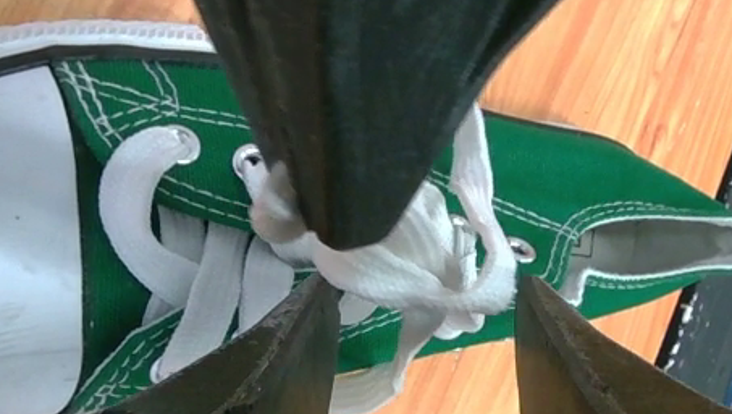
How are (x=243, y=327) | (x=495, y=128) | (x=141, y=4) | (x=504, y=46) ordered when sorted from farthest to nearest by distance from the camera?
(x=495, y=128)
(x=141, y=4)
(x=243, y=327)
(x=504, y=46)

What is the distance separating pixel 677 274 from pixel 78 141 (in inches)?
6.82

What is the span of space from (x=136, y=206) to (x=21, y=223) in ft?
0.068

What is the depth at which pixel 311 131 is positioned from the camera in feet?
0.229

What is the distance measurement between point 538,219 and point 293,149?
128mm

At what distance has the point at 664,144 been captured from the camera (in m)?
0.304

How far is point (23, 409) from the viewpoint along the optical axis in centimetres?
14.6

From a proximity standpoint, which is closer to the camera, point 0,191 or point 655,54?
point 0,191

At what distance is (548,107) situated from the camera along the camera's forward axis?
10.36 inches

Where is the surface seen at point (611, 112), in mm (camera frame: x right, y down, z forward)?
(103, -39, 283)

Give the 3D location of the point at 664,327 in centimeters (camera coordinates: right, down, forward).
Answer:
(14.2, 5.7, 32.0)

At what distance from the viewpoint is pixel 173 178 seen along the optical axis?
15.0cm

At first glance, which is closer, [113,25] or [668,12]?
[113,25]

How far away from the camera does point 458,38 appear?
0.073 m

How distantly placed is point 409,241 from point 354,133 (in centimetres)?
5.1

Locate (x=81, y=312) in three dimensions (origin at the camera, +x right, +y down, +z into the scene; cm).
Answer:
(-5.6, 2.1, 14.4)

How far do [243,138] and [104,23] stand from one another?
40mm

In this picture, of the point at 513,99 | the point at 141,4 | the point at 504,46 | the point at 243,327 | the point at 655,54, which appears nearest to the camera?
the point at 504,46

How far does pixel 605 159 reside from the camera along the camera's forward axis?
21.8 centimetres

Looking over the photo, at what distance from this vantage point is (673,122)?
0.305 metres

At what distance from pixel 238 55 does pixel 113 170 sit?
82 millimetres

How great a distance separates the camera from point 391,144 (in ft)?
0.244

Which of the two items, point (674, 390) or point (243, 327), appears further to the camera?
point (243, 327)
